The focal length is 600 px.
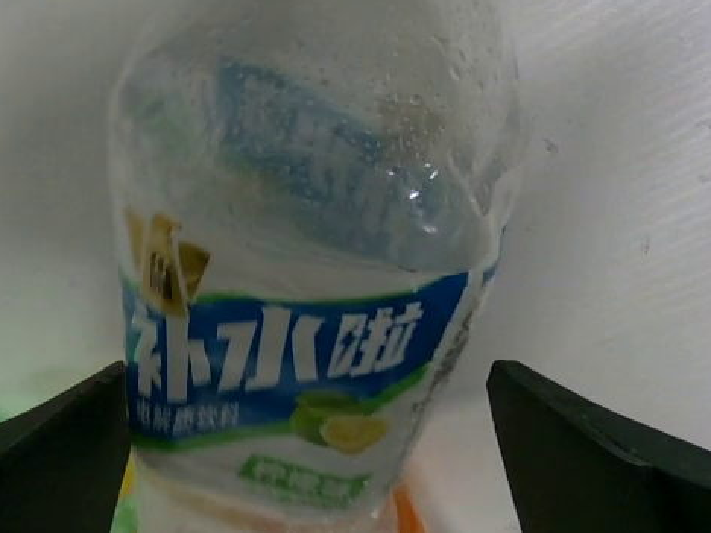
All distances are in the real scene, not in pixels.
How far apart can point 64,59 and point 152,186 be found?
0.075 meters

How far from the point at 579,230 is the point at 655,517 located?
88 millimetres

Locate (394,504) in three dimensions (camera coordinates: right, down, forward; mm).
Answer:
(12, 75, 188)

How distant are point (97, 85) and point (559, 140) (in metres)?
0.108

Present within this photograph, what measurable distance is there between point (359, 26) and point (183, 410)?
83 mm

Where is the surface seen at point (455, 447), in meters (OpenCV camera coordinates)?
(0.035, 0.063, 0.209)

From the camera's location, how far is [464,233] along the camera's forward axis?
0.285 feet

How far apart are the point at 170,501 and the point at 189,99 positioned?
0.090 metres

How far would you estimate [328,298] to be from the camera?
3.39 inches

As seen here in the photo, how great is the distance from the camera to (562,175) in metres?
0.143

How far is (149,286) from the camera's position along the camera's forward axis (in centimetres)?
9.1

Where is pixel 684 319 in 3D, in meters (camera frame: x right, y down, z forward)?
(0.089, 0.015, 0.166)

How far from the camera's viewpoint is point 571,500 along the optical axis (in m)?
0.101

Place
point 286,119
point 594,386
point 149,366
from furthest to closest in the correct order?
point 594,386 → point 149,366 → point 286,119

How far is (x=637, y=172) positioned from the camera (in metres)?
0.141

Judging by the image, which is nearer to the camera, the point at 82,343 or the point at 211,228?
the point at 211,228

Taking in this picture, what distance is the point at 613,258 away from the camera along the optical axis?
156 mm

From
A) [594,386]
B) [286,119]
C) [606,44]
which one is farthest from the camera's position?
[594,386]

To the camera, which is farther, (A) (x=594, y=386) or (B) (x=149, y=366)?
(A) (x=594, y=386)

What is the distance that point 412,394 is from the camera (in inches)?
3.99

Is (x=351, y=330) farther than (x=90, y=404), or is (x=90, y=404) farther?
(x=90, y=404)

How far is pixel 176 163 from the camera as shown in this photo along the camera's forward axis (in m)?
0.082

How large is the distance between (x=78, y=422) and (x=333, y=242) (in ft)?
0.210
